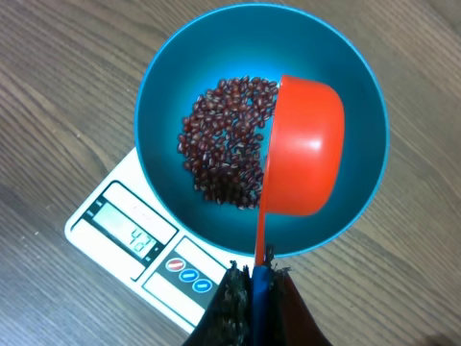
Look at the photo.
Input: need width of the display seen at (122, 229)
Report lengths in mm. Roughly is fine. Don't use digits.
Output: Nineteen millimetres.
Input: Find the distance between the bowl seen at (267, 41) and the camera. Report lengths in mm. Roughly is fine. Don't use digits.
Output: Two hundred thirty-five millimetres.
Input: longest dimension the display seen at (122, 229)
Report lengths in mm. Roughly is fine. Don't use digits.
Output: Fifty-one millimetres.
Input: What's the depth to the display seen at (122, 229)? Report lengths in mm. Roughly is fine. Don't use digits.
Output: Two hundred fifty-four millimetres.
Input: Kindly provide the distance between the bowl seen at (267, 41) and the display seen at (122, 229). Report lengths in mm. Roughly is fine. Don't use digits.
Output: One hundred eighty-eight millimetres.
